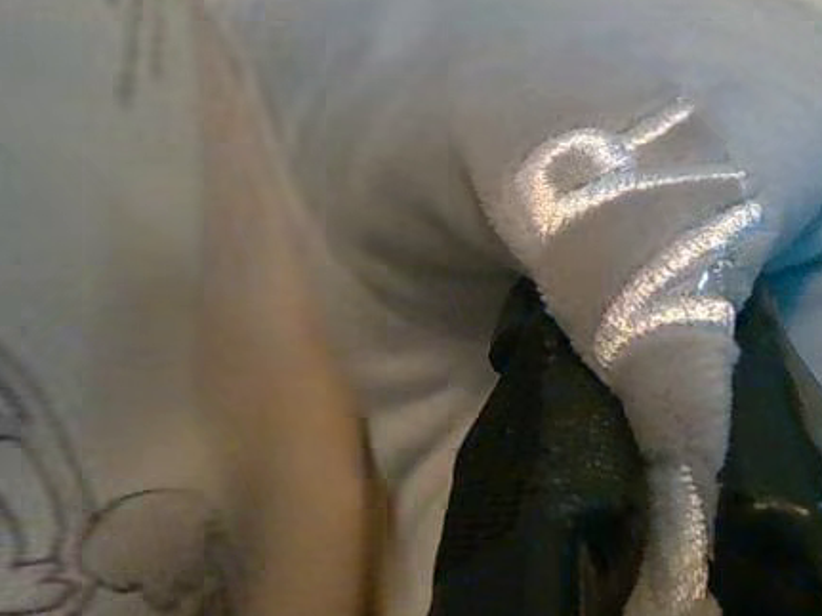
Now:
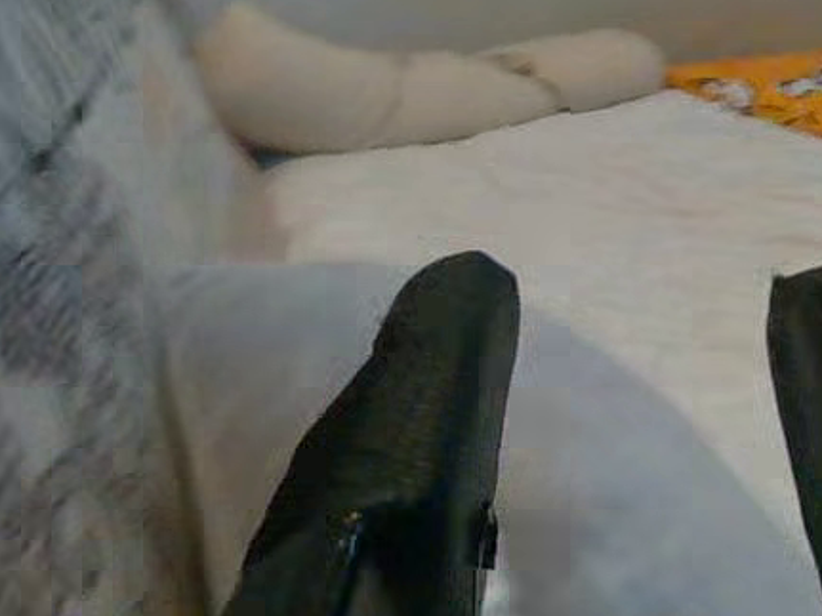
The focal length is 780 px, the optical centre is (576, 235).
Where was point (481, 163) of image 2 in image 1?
out of view
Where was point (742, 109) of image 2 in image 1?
out of view
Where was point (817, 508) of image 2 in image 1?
on the gripper
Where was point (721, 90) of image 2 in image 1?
out of view
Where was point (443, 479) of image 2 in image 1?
on the gripper
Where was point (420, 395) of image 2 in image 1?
on the gripper
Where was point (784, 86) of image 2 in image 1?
out of view
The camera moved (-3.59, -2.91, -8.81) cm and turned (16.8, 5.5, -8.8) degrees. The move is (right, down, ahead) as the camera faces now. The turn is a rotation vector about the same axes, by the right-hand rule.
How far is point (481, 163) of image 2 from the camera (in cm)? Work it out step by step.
Match in image 1: out of view, so can't triangulate
Estimated depth ≈ 96.9 cm
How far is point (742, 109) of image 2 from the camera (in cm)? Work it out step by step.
Match in image 1: out of view, so can't triangulate
Estimated depth ≈ 117.6 cm
